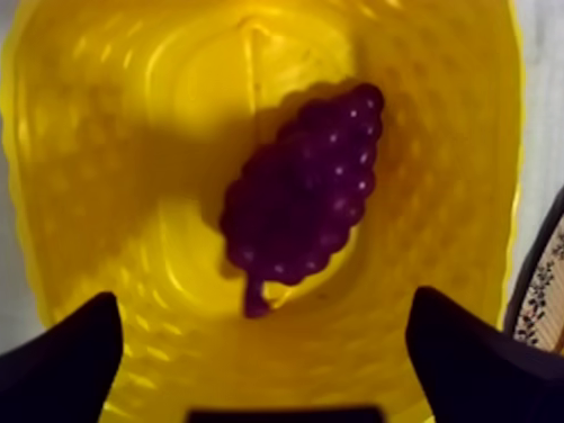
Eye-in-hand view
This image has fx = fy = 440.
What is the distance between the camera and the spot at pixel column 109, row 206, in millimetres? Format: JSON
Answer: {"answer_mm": 211}
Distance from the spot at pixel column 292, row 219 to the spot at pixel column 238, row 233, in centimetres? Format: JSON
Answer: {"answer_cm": 3.3}
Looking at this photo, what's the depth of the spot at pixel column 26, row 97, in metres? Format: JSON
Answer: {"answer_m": 0.137}
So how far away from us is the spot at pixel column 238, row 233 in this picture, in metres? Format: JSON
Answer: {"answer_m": 0.233}
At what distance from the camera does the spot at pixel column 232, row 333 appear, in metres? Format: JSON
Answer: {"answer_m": 0.265}
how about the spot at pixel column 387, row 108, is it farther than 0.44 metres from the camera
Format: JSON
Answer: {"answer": false}
